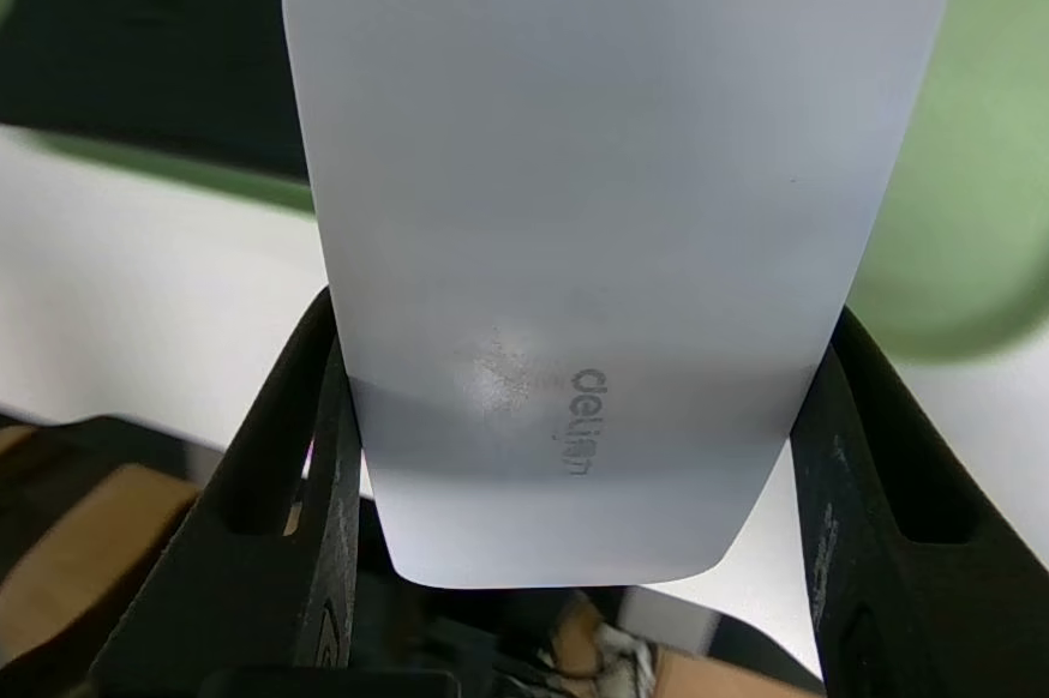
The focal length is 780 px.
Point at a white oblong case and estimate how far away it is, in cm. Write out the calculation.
Position in the image: (612, 192)
Opposite edges: (322, 241), (867, 241)
Size in pixels = 867 − 322 = 545 px
Physical size ≈ 7.0 cm
Depth = focal length × physical size / size in pixels = 780 × 7.0 / 545 = 10.0 cm
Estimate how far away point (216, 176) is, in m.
0.304
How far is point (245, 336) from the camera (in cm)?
33.7
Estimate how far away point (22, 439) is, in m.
0.425
